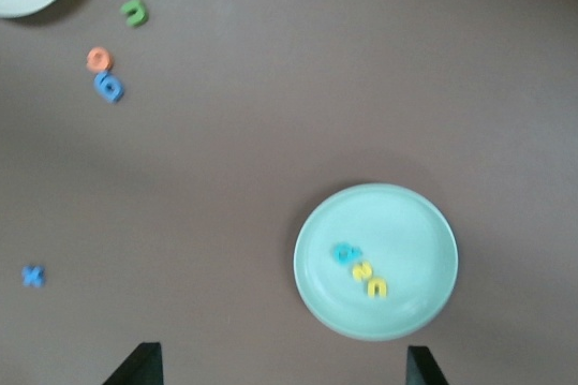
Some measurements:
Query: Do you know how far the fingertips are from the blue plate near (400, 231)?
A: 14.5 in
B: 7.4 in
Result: A
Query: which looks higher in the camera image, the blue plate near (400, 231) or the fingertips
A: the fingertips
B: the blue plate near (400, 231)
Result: B
